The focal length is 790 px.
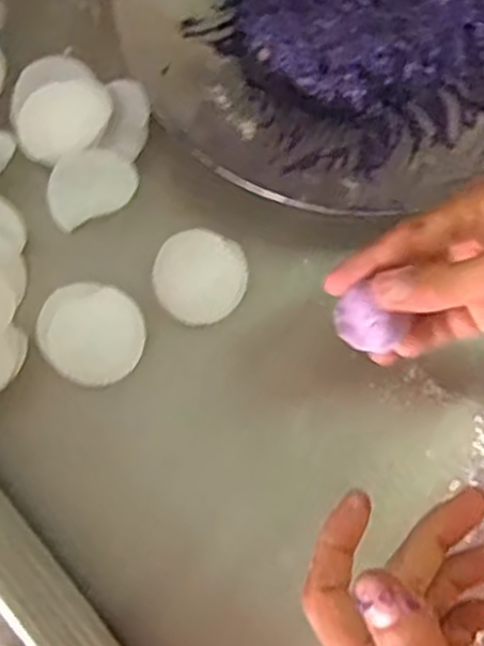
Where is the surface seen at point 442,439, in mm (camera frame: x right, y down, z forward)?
(124, 71, 496)

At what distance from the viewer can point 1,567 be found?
389 millimetres

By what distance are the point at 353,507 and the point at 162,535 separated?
208 millimetres

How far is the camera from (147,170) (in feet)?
1.702

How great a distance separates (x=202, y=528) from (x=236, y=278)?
0.159 meters

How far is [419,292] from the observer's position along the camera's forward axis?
14.06 inches

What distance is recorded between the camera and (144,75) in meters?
0.499

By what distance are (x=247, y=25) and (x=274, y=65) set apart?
3.7 cm

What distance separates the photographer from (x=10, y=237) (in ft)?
1.712

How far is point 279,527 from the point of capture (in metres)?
0.505

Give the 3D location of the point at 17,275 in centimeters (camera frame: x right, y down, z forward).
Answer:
(-14.9, -3.2, 52.0)

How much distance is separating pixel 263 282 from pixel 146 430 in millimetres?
119

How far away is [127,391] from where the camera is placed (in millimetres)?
497

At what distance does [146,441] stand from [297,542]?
0.114 meters

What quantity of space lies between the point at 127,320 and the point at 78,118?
145 mm

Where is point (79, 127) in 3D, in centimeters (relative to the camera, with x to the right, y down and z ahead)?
(-11.0, -13.2, 53.0)

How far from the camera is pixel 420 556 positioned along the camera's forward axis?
322 millimetres

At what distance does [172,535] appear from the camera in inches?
19.65
